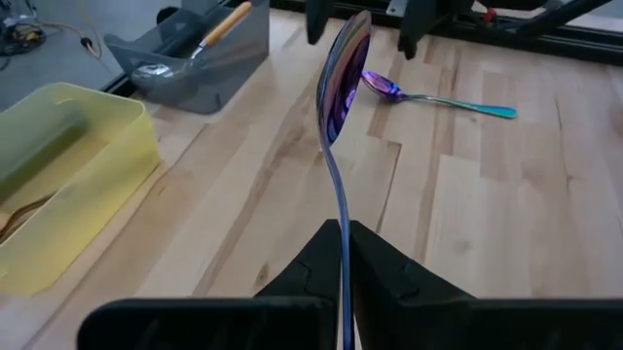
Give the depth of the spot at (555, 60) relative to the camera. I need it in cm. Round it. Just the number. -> 48
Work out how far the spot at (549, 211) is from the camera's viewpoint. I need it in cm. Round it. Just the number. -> 31
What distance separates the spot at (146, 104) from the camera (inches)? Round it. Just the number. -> 16
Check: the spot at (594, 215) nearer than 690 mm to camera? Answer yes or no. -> Yes
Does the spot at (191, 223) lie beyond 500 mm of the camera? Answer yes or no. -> No
